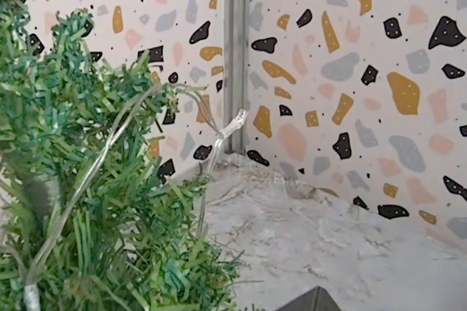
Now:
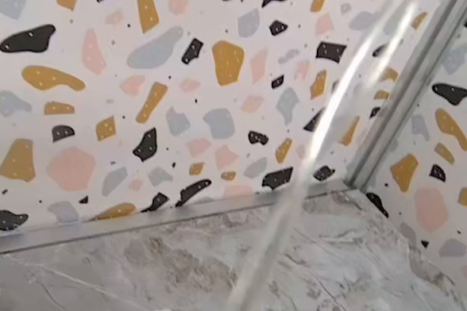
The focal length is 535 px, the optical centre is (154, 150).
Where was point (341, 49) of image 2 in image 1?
[159, 50]
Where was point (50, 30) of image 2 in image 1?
out of view
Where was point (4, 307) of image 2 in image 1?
out of view
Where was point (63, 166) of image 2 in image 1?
out of view
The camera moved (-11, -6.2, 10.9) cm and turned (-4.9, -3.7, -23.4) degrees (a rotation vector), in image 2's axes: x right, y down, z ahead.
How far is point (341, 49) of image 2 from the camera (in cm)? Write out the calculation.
In image 1: (159, 50)
Lens distortion: small, but non-square pixels can throw off triangulation
Depth by eye: about 68.4 cm
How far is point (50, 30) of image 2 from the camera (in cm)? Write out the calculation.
In image 1: out of view, so can't triangulate
Depth by eye: about 47.7 cm
